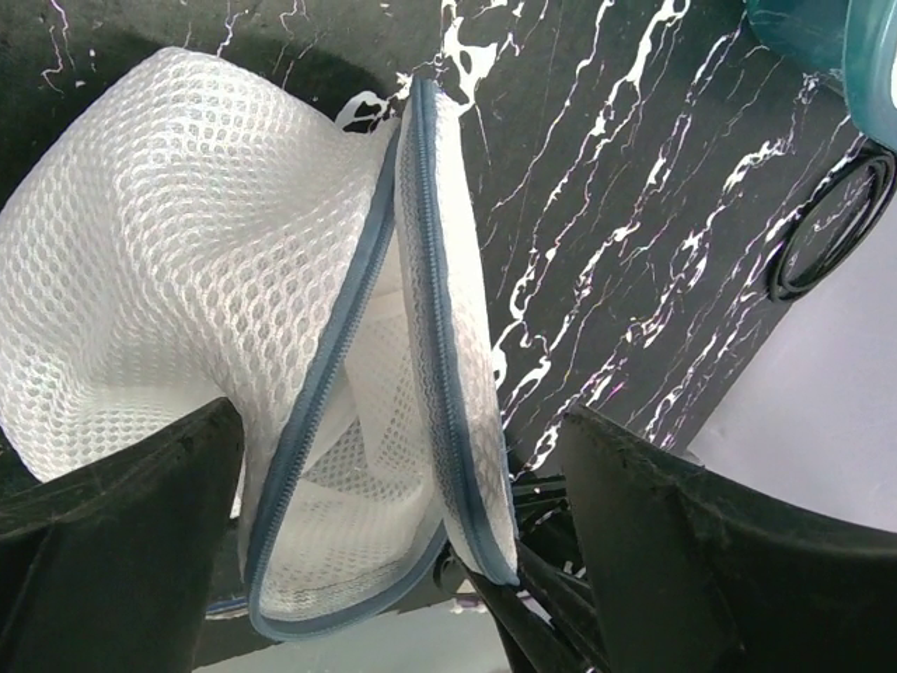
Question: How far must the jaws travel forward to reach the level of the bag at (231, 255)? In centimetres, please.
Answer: 2 cm in the pointing direction.

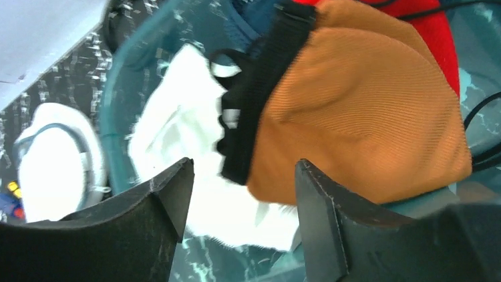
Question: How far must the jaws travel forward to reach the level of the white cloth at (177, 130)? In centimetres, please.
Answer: 8 cm in the pointing direction.

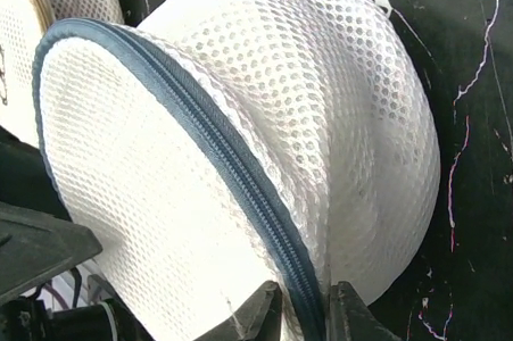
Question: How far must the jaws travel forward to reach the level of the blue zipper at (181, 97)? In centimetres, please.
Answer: 3 cm in the pointing direction.

